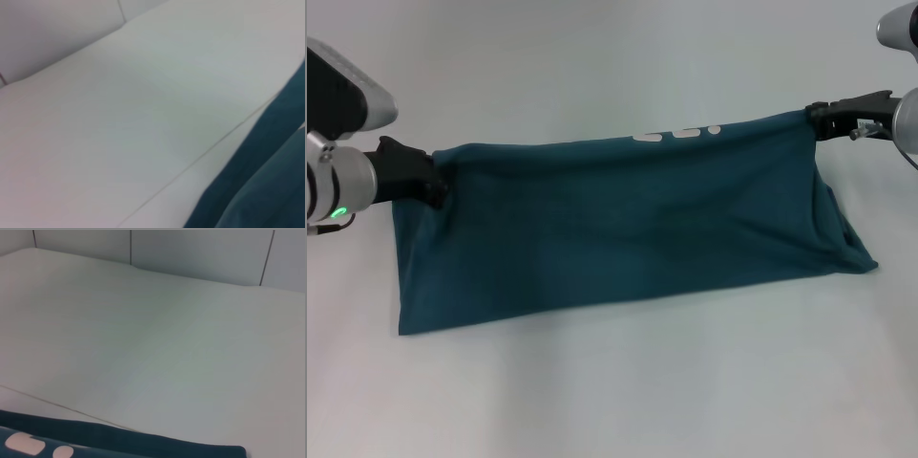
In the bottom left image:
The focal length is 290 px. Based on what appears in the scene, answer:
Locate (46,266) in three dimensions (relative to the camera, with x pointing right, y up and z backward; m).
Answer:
(-0.326, 0.236, -0.874)

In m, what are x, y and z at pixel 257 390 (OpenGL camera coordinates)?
(0.160, -0.070, -0.451)

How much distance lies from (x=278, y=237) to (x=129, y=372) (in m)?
0.54

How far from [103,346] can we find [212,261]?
443 millimetres

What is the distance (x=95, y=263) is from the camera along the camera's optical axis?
91.5 centimetres

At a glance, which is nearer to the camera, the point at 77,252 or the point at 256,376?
the point at 256,376

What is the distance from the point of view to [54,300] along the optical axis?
2.249 feet

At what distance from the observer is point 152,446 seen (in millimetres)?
354

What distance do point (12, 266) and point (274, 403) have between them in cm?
80.4

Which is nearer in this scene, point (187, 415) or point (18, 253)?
point (187, 415)

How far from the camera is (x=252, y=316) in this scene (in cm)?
66.0

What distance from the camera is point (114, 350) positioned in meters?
0.53

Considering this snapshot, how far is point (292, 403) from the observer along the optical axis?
0.43m

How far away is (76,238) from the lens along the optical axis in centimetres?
94.8

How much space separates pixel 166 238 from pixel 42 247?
18.66 inches

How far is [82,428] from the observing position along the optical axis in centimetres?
37.3

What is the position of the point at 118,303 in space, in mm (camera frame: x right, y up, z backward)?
(-87, 102, -693)

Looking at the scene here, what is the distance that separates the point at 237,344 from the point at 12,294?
1.754 ft

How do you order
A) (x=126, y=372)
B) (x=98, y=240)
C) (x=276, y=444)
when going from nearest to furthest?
(x=276, y=444)
(x=126, y=372)
(x=98, y=240)

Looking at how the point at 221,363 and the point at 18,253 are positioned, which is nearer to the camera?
the point at 221,363

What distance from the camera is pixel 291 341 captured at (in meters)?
0.58

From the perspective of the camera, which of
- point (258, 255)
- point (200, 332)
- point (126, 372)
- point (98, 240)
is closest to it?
point (126, 372)

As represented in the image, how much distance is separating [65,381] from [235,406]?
25.7 cm
